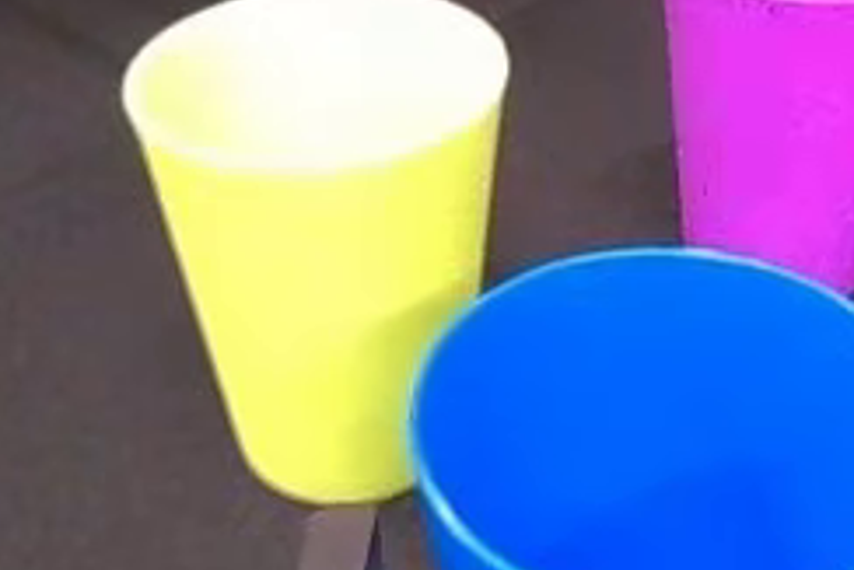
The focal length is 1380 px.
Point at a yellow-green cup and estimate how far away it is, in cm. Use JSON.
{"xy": [316, 120], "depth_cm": 26.6}
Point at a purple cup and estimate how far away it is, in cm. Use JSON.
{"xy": [789, 152], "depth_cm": 28.1}
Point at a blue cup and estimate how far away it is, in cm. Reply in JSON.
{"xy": [680, 452], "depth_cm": 20.5}
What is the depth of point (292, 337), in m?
0.228
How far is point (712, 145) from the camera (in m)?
0.288
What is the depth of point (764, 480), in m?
0.201
